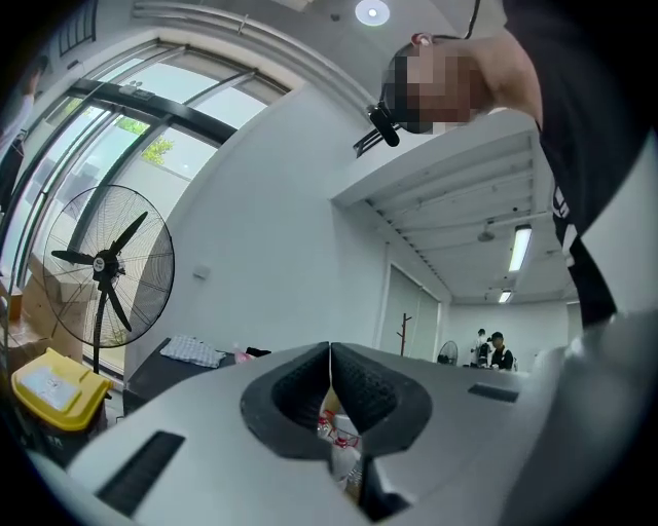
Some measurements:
Estimate how far from the lens the spot at pixel (411, 141) is.
Answer:
1.01m
Let me know the depth of the spot at pixel (358, 208).
Answer:
2.00m
quick q: the spot at pixel (336, 151) under 0.8m from the cam? Answer yes or no.
Answer:
No
